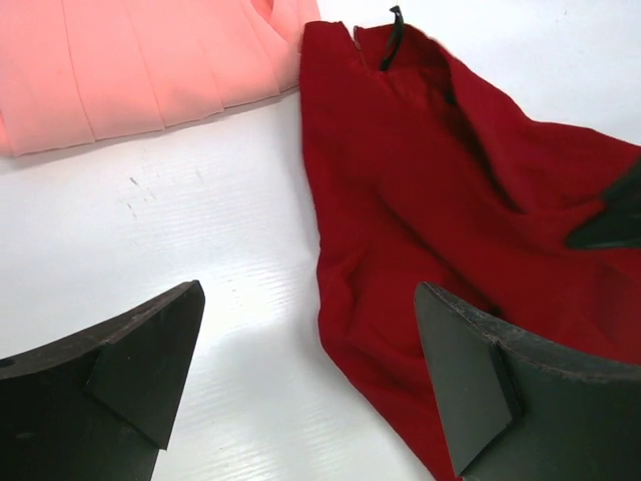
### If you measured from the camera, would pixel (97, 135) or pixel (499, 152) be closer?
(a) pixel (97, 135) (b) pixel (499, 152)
a

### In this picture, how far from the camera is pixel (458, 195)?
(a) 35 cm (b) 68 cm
a

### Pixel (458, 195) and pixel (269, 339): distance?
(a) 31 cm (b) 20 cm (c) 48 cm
b

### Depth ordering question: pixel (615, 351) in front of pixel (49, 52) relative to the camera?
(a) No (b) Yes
a

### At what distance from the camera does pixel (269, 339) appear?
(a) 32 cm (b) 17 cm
a

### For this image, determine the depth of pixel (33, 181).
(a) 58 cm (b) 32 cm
b

